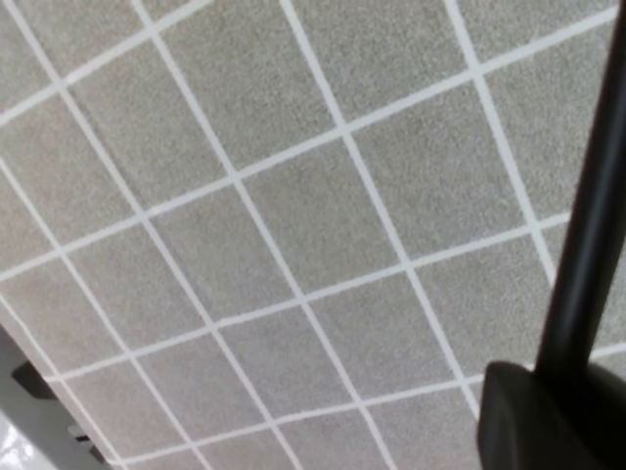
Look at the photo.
Prompt: The spot at column 231, row 372 — depth? Reply in plain English.
Response: From the viewpoint of this photo, the spot at column 231, row 372 is 8.8 inches away.

Prompt: Where along the depth axis is the spot at column 125, row 368, counting from the camera? Reply in plain English.
Response: From the viewpoint of this photo, the spot at column 125, row 368 is 9.3 inches away.

Prompt: How far apart, point to point, are the spot at column 231, row 372 and the spot at column 104, row 94? Reply in plain English.
Response: Straight-line distance, the spot at column 231, row 372 to the spot at column 104, row 94: 4.2 inches.

Prompt: how about the spot at column 58, row 188, is it farther than 4 inches from the camera
Response: Yes.

Prompt: Tell me the distance between the camera and the spot at column 84, row 199. Reply in plain English.
Response: Measured from the camera, the spot at column 84, row 199 is 8.0 inches away.

Prompt: From this vantage point, how far off is the spot at column 279, row 161? Reply in plain English.
Response: In camera coordinates, the spot at column 279, row 161 has a depth of 7.0 inches.

Prompt: Tell me the distance between the camera and the spot at column 257, row 293. Reply in plain English.
Response: The spot at column 257, row 293 is at a depth of 8.0 inches.

